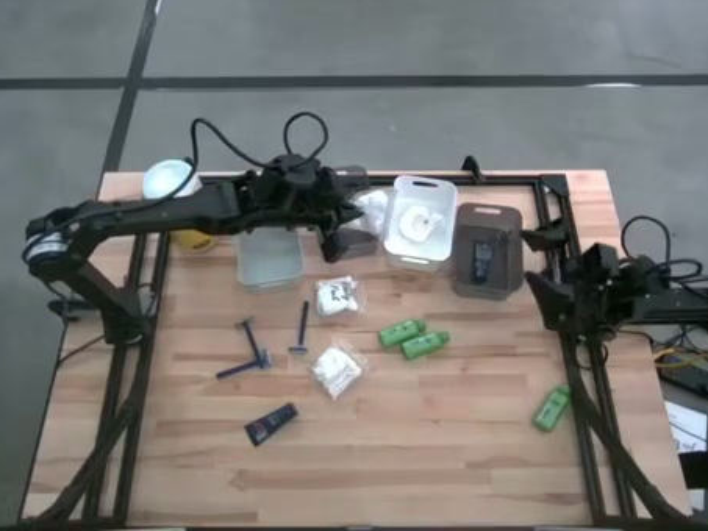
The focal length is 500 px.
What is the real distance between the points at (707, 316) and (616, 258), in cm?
29.9
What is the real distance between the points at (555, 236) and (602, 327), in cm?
23.2
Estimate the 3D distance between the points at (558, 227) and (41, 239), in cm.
77.2
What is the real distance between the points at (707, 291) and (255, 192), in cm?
77.4
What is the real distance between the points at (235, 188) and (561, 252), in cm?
52.9
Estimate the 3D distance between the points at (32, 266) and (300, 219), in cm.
38.5
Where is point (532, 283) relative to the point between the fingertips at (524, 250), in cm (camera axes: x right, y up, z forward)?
0.8, -4.9, -1.1
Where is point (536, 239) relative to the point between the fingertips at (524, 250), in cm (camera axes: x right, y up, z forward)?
3.4, 1.7, 3.8
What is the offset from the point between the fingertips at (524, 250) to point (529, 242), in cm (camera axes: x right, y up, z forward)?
2.4, 1.3, 4.6
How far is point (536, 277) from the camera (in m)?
0.737
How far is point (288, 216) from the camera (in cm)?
79.4
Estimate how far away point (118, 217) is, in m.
0.678
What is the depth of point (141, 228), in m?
0.699
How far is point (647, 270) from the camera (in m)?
0.748
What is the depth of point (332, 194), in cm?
78.0
